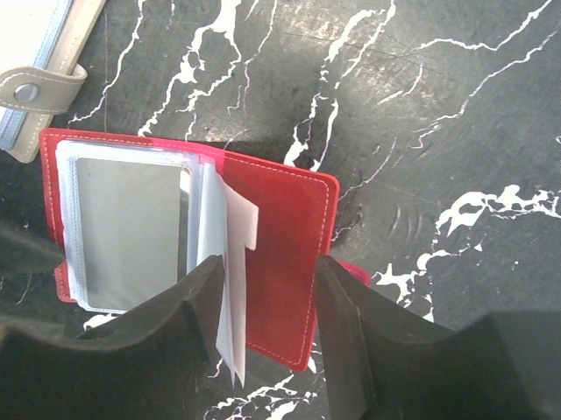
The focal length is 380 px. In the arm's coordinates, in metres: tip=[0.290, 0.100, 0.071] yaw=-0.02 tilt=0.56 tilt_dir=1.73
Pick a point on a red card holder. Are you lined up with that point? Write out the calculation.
Red card holder: at (292, 192)
Where the gripper would land: (260, 239)
Gap right in the picture ≈ 0.015 m
Gap up in the picture ≈ 0.022 m
Picture right, in the arm's axes = (cos(yaw), sin(yaw)) = (cos(-0.02), sin(-0.02)) = (1.000, -0.020)
Picture up, in the arm's axes = (-sin(yaw), cos(yaw)) = (0.020, 1.000)
Move = gap right × picture right + gap up × picture up = 0.015 × (1.000, -0.020) + 0.022 × (0.020, 1.000) = (0.015, 0.022) m
Goal = tip + move = (0.290, 0.100) + (0.015, 0.022) = (0.305, 0.122) m
Distance to move = √(0.015² + 0.022²) = 0.027 m
Lined up (within 0.02 m)? 0.027 ≥ 0.02, so no
